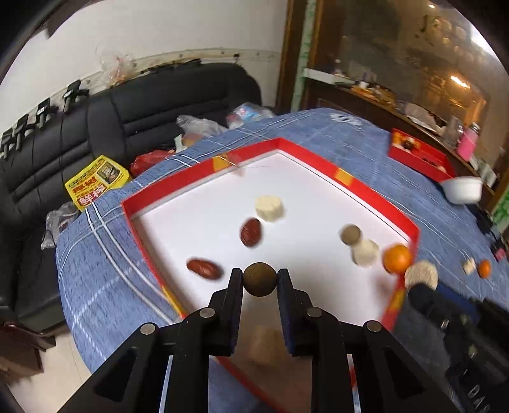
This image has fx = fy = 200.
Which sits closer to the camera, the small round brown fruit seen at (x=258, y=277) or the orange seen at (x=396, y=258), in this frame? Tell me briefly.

The nearer one is the small round brown fruit.

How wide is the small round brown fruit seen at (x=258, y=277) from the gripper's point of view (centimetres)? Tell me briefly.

Looks like 2.0 centimetres.

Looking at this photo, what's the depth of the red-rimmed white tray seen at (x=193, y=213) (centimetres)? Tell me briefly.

20.6 centimetres or so.

